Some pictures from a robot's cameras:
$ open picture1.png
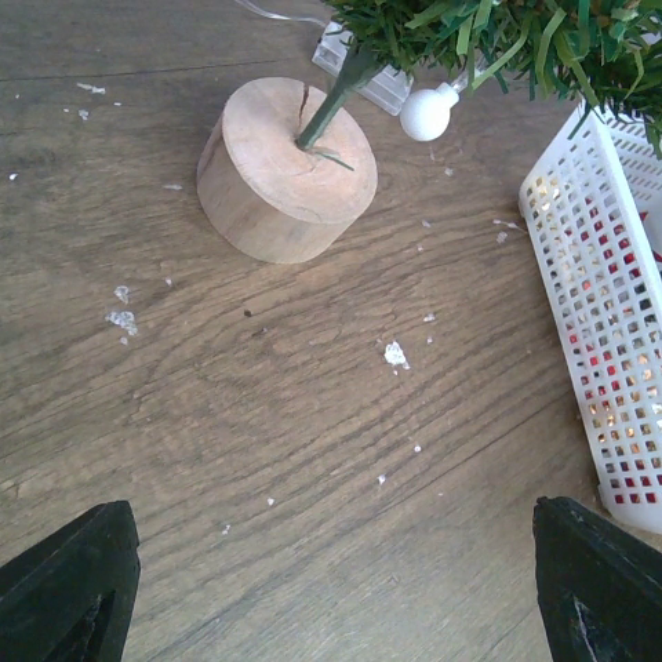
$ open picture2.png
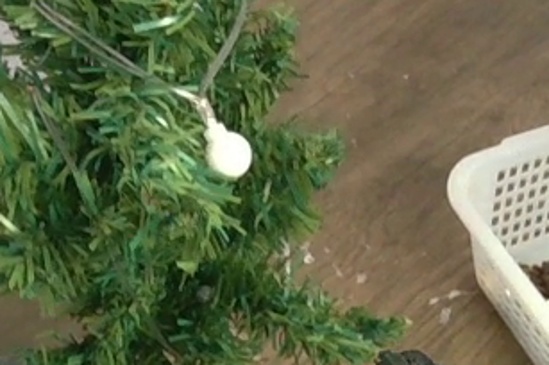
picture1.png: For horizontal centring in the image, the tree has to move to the left.
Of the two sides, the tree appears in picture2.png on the left.
